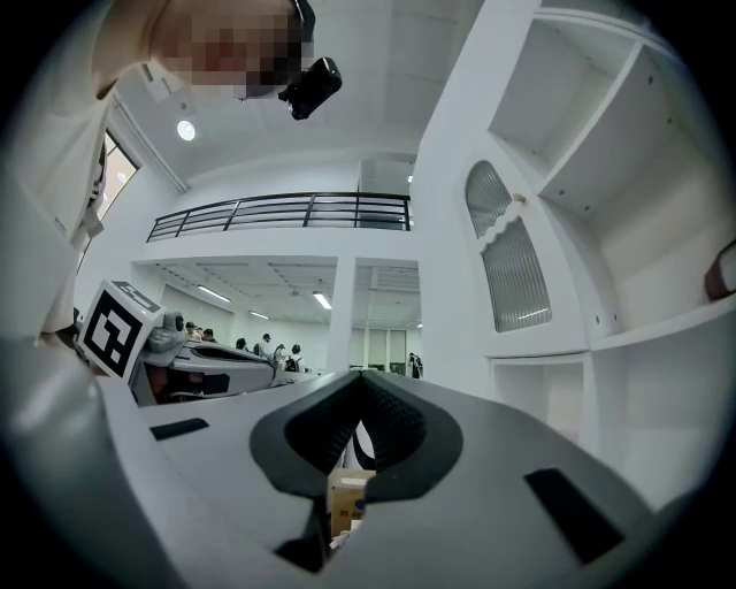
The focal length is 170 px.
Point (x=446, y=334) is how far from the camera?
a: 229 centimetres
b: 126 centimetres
b
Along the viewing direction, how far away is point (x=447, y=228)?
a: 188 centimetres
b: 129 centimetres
b
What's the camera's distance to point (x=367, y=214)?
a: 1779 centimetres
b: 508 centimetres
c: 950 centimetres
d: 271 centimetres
d
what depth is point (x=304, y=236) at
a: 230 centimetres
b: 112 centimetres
a
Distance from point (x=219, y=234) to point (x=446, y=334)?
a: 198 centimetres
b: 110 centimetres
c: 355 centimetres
c
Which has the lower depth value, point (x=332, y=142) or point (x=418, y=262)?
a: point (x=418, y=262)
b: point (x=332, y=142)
a
